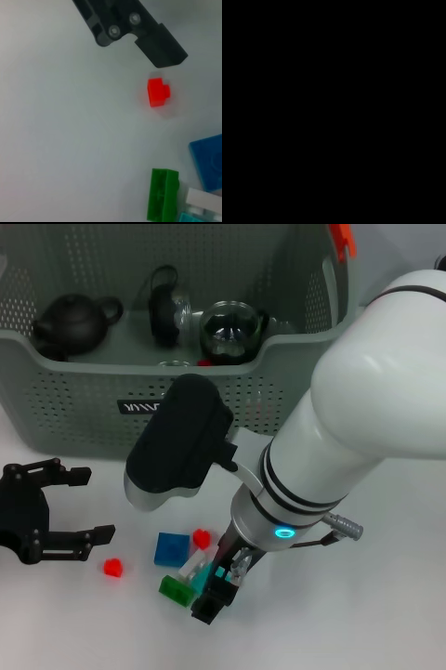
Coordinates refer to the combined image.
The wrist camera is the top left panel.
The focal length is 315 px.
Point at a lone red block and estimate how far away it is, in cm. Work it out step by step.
Pixel: (157, 92)
Endpoints: (157, 78), (161, 106)
Size in the image = sqrt((161 - 157)**2 + (106 - 78)**2) = 28 px
Physical size ~ 1.9 cm
Distance = focal length * physical size / size in the image = 315 * 1.9 / 28 = 21.4 cm
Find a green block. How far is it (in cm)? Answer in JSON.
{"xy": [162, 201], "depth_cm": 19.4}
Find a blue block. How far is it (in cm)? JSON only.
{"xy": [221, 160], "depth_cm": 19.8}
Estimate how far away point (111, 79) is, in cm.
22.4
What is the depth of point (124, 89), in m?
0.222
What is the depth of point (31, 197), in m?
0.204
